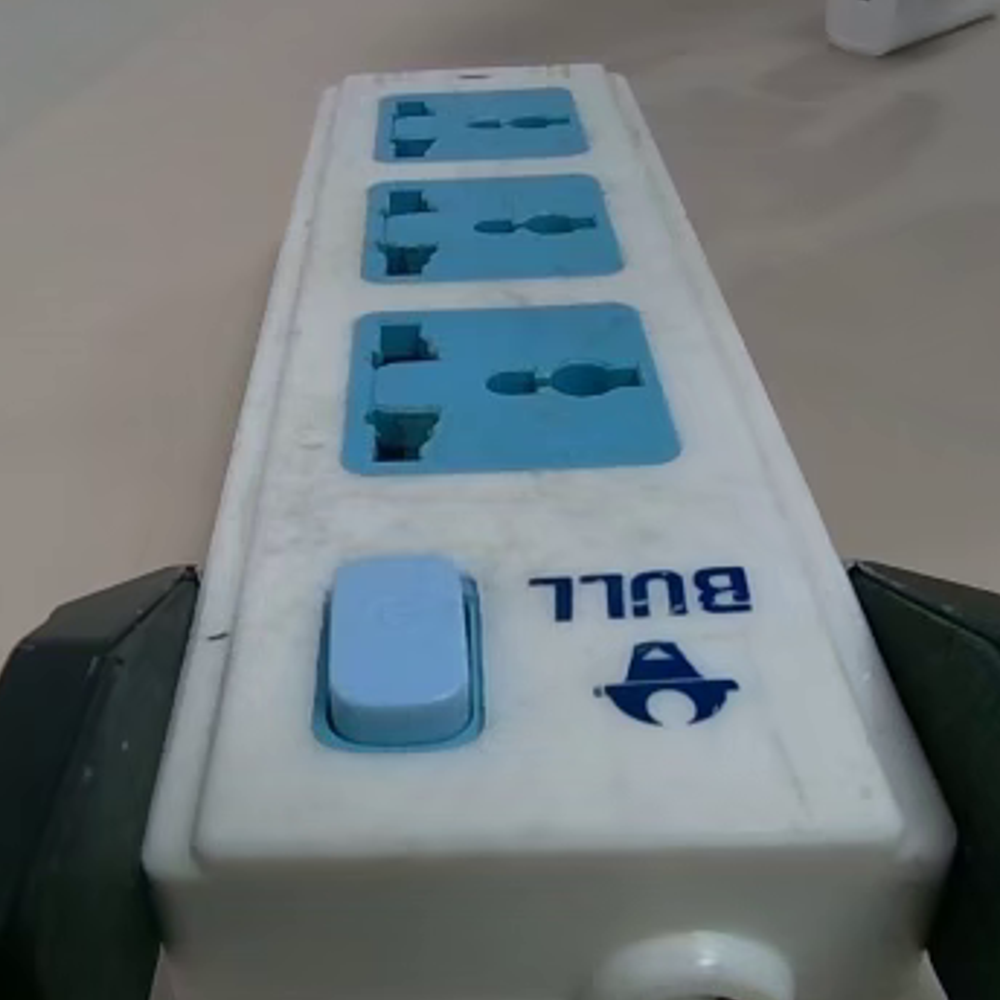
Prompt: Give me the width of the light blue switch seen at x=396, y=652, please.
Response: About 1.2 cm.

